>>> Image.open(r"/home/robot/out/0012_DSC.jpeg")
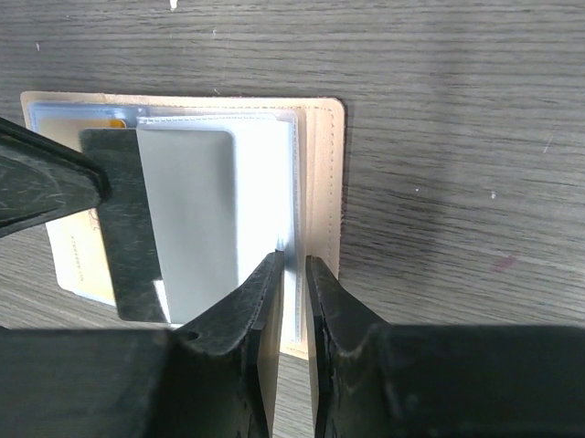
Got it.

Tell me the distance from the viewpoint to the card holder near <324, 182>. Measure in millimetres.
142
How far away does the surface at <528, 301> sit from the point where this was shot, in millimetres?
126
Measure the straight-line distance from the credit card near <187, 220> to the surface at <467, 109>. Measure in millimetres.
106
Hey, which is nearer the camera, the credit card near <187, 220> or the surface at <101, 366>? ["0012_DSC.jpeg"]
surface at <101, 366>
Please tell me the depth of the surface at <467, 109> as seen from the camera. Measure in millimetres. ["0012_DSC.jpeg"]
119
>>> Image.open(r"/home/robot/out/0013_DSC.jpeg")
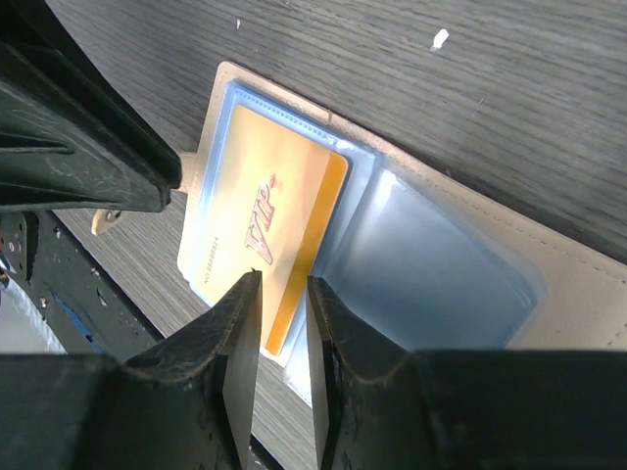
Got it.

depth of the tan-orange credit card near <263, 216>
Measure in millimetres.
157
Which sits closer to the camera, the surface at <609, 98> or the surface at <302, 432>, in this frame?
surface at <609, 98>
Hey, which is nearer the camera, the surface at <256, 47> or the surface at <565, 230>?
surface at <565, 230>
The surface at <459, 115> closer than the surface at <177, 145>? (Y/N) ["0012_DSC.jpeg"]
Y
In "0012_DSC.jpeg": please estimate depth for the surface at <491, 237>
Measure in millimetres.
126
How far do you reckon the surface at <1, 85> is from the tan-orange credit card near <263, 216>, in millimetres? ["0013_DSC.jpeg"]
90
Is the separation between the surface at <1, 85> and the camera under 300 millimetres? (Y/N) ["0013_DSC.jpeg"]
Y
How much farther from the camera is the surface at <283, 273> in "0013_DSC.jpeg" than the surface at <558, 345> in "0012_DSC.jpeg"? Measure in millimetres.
125
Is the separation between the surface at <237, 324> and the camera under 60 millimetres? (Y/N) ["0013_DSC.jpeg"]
N
